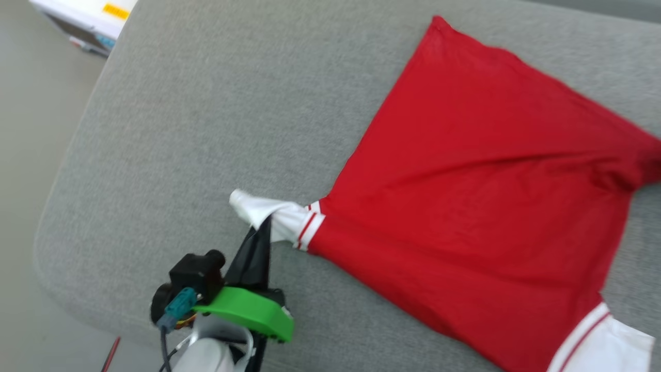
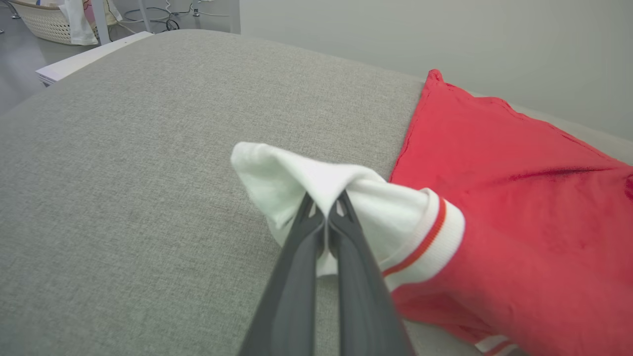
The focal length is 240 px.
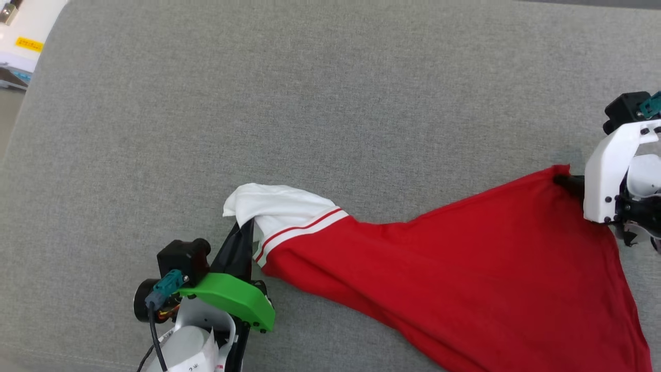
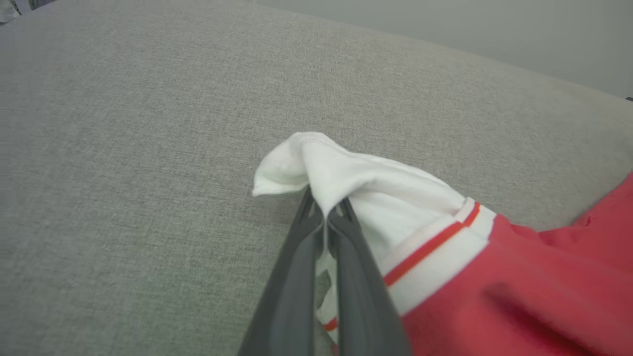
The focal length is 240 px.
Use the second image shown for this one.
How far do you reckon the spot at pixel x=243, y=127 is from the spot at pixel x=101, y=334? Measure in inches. 6.6
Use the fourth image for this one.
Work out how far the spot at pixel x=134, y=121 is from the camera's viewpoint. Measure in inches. 6.1
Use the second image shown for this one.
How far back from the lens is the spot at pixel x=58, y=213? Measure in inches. 5.9
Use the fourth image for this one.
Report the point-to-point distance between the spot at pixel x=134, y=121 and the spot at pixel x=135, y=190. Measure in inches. 2.1
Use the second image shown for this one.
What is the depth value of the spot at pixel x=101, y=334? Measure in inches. 4.6
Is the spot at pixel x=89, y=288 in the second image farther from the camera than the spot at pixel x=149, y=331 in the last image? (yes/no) yes
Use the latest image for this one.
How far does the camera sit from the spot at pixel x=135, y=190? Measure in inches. 5.1
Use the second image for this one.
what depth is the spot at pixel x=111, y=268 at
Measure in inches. 5.3
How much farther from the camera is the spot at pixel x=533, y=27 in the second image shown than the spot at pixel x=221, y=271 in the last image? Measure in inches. 14.0
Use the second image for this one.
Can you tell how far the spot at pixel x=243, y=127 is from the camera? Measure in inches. 8.7
